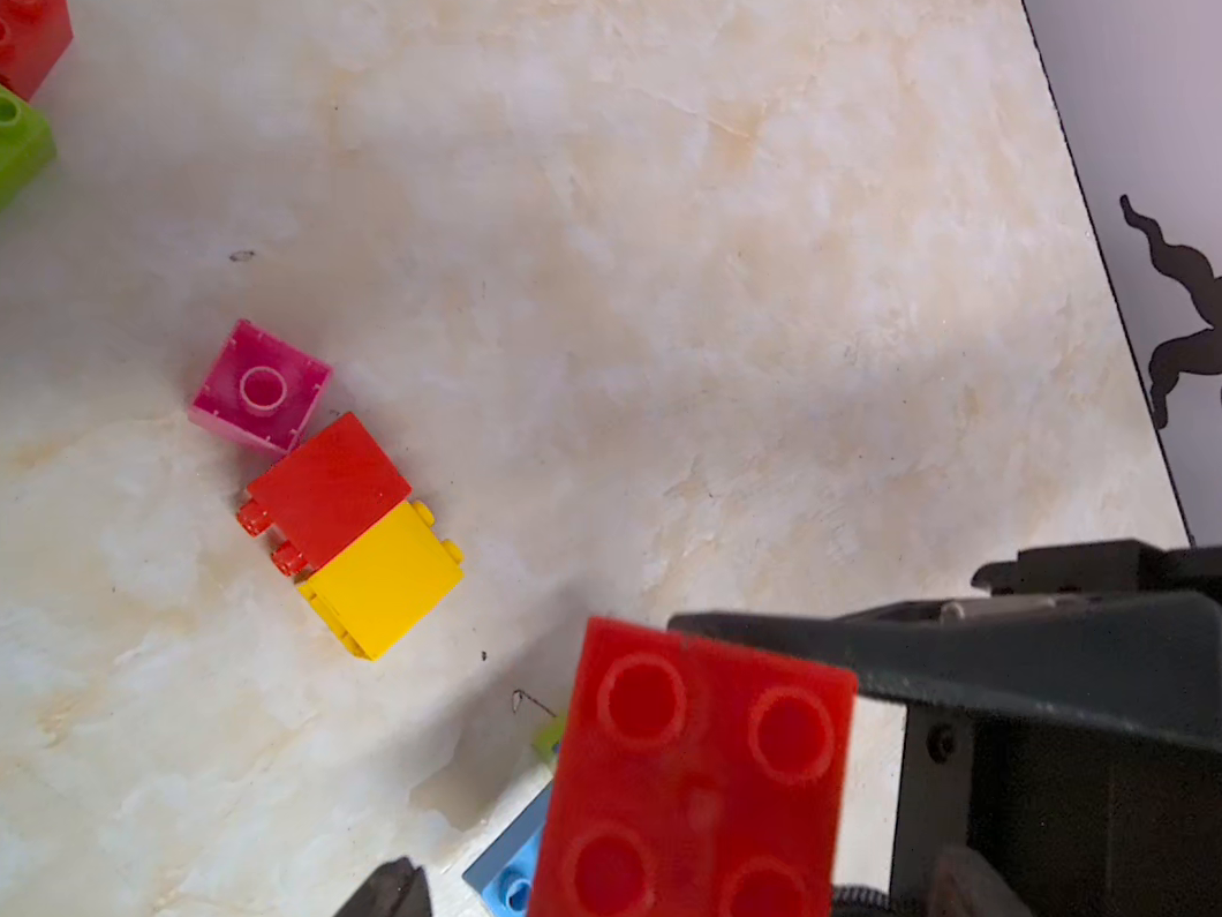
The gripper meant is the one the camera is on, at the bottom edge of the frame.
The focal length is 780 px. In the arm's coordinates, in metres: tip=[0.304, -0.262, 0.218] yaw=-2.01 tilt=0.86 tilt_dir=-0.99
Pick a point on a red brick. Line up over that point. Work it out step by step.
Red brick: pixel (693, 804)
Spot straight below the gripper: (669, 904)
Gap right in the image ~ -0.006 m (as if seen from straight overhead; perspective puts the point's pixel right of the landing spot)
Gap up in the image ~ 0.013 m
Image right, in the arm's axes = (cos(yaw), sin(yaw)) = (cos(-2.01), sin(-2.01)) = (-0.425, -0.905)
Image up, in the arm's axes = (-sin(yaw), cos(yaw)) = (0.905, -0.425)
Move = gap right * image right + gap up * image up = -0.006 * (-0.425, -0.905) + 0.013 * (0.905, -0.425) = (0.014, 0.000) m
New position = tip + move = (0.304, -0.262) + (0.014, 0.000) = (0.318, -0.262) m
Length of the move = sqrt(0.014**2 + 0.000**2) = 0.014 m
Lined up before moving (within 0.02 m)? 0.014 < 0.02, so yes
